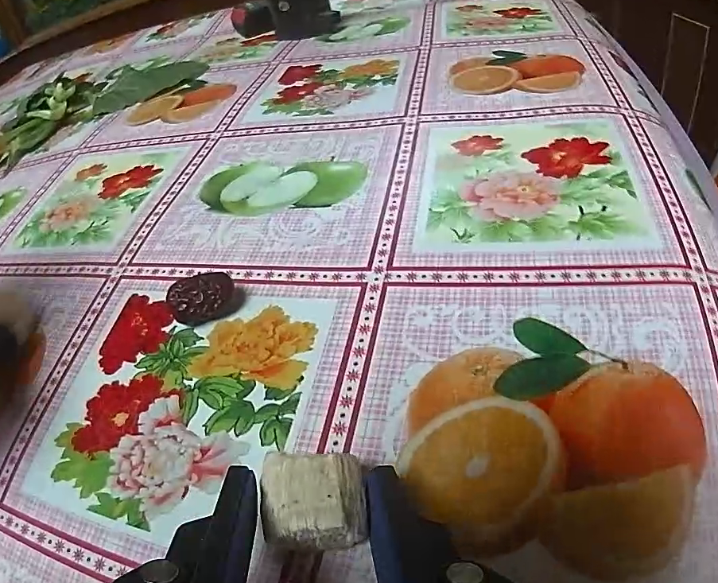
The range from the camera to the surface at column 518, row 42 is 31.7 centimetres.
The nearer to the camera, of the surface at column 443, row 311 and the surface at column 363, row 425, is the surface at column 363, row 425.
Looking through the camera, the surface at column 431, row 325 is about 16.0 centimetres away.
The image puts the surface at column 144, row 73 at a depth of 39.4 centimetres.
